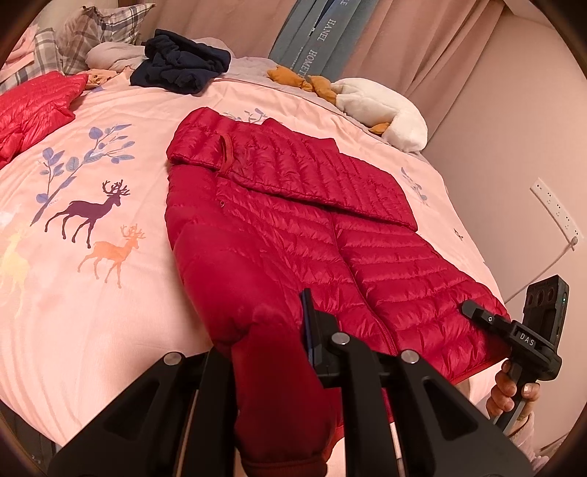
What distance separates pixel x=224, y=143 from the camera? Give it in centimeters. 26.7 centimeters
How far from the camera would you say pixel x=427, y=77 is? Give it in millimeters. 1006 millimeters
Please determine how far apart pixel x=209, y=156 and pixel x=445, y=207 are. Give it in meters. 0.842 meters
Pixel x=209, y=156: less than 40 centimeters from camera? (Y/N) Y
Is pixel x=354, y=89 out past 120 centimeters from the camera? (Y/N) N
